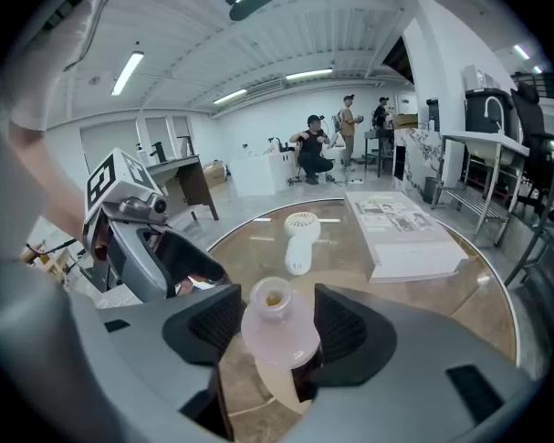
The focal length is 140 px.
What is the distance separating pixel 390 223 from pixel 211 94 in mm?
5316

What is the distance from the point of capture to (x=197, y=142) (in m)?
4.172

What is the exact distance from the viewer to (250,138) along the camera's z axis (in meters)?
4.769

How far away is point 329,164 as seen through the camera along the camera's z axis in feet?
7.555

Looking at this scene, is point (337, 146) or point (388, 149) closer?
point (388, 149)

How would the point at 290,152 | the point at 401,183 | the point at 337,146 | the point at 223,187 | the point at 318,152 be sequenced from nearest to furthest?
the point at 401,183 → the point at 318,152 → the point at 290,152 → the point at 223,187 → the point at 337,146

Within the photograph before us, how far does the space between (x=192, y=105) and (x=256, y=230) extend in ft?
18.501

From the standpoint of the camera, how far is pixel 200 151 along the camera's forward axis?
4362 millimetres

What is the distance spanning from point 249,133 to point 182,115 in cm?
252.3

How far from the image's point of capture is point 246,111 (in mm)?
4260

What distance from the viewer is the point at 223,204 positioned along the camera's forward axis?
211.5 centimetres

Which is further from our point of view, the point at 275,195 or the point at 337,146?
the point at 337,146

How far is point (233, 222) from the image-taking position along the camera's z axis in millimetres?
1457

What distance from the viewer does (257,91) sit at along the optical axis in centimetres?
344.3

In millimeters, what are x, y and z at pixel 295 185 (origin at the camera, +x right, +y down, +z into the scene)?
(318, -621, 2340)

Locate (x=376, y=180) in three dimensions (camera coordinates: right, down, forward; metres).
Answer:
(1.716, -0.698, 2.010)

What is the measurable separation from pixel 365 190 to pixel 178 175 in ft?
7.968

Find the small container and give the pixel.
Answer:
[277, 336]
